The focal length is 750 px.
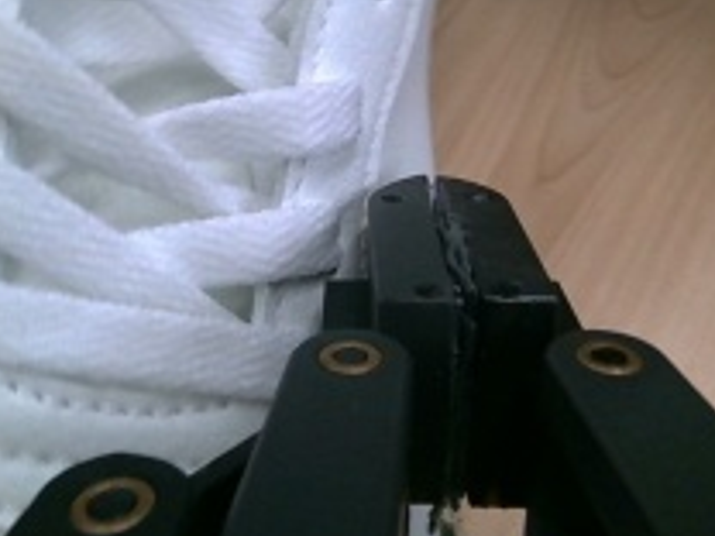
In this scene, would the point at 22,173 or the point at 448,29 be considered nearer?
the point at 22,173

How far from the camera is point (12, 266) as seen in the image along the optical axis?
0.103 meters

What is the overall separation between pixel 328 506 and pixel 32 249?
0.216ft

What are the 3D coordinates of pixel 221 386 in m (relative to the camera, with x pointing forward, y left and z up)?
(0.105, 0.019, -0.016)

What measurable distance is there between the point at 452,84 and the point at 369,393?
14.6cm

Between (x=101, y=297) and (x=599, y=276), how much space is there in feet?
0.433

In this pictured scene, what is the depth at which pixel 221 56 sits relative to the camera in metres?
0.109

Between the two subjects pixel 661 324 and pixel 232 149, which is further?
pixel 661 324

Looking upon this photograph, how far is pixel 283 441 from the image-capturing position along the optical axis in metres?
0.061

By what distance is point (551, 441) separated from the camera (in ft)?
0.241

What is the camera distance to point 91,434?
10.3 cm

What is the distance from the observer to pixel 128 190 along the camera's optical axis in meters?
0.111

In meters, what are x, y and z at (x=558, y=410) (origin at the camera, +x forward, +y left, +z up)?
(0.071, -0.019, -0.013)

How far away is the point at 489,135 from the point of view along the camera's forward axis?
0.196 metres

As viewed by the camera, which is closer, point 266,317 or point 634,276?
point 266,317

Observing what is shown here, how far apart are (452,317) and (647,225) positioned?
0.473 ft

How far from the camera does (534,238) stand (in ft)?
0.622

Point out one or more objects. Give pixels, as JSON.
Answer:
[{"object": "lowest laces", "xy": [128, 283]}]
